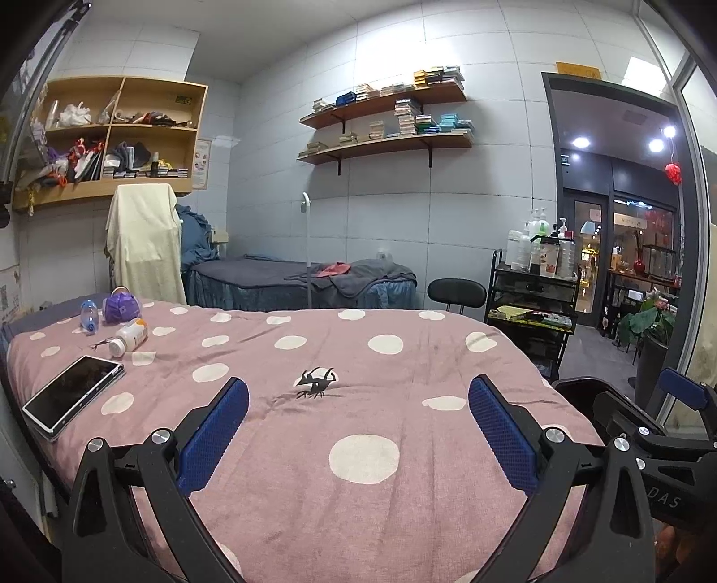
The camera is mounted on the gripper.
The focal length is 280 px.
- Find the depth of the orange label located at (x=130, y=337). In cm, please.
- 46.6cm.
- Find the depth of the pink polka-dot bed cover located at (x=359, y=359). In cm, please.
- 47.7cm.
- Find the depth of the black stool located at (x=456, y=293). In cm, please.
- 130.9cm.
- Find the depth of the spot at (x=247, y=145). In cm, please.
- 244.7cm.
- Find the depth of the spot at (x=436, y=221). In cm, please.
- 150.5cm.
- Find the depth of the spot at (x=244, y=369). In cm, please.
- 44.4cm.
